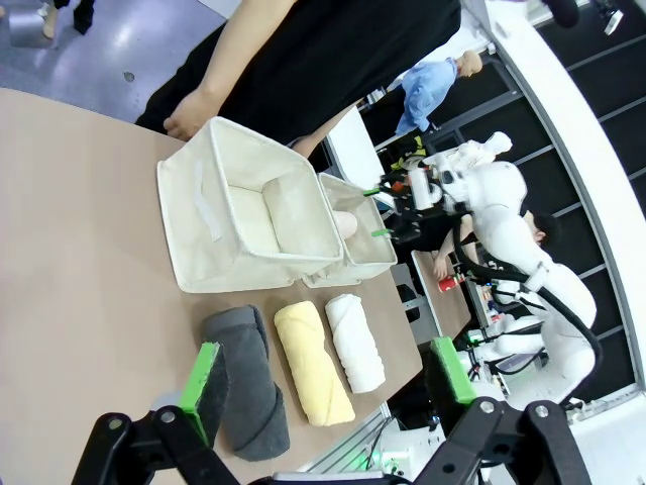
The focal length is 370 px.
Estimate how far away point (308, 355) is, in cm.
58.2
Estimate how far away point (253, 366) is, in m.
0.45
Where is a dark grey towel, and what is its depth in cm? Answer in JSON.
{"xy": [254, 421], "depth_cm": 41.8}
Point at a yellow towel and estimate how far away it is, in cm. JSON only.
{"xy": [326, 404], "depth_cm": 56.2}
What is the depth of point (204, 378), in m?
0.11
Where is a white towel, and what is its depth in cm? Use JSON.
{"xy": [353, 338], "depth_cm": 73.6}
